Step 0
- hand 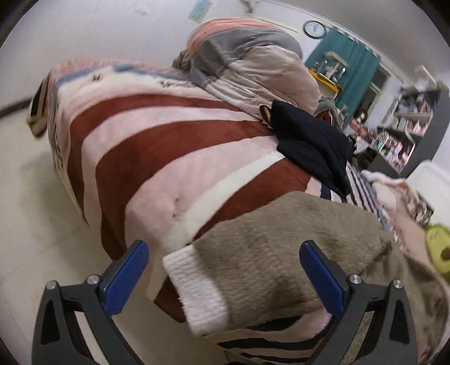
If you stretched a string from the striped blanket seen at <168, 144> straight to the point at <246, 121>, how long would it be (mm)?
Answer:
308
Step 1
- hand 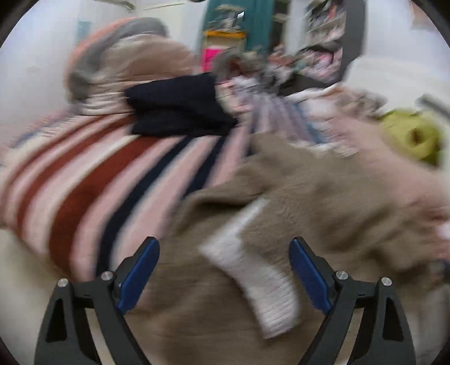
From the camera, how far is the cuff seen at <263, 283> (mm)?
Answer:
117
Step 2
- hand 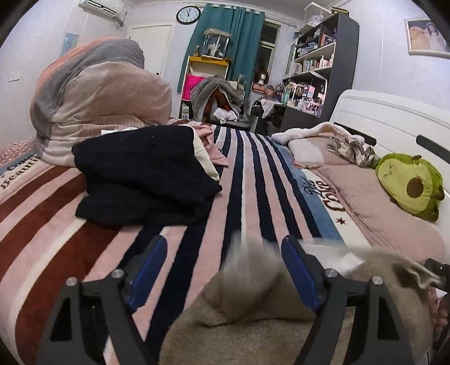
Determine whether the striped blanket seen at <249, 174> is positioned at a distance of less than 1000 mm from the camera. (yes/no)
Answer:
Yes.
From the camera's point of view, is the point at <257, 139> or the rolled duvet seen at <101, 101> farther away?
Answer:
point at <257, 139>
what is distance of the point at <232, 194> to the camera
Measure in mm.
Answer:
452
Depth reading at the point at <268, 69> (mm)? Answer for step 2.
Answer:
2479
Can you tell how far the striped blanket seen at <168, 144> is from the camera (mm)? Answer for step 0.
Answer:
217
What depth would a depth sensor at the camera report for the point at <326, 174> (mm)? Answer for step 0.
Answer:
420
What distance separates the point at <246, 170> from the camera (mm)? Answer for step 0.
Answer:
244
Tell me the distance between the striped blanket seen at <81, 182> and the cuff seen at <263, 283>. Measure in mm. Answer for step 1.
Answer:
297
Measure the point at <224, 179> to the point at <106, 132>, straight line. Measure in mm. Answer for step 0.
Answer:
188
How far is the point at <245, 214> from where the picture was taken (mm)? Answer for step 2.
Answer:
387
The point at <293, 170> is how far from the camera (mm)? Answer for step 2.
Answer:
719
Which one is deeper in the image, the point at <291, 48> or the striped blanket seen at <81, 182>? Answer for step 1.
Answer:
point at <291, 48>
